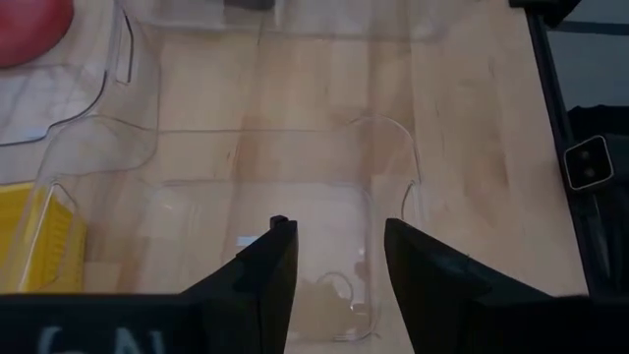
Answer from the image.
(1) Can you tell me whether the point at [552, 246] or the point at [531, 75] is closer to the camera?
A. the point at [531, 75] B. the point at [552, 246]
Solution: B
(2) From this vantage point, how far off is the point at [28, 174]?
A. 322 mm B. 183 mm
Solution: A
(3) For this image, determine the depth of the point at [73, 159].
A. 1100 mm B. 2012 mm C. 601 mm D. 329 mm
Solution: D
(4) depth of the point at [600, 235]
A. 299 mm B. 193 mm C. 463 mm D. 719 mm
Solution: A
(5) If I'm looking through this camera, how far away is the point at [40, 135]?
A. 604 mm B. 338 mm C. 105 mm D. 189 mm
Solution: B
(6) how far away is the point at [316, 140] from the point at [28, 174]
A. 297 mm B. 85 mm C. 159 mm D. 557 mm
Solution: A
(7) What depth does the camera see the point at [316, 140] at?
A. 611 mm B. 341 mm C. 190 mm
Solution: B
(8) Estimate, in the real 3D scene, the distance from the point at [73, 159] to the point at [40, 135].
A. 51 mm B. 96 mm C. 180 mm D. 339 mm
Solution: A
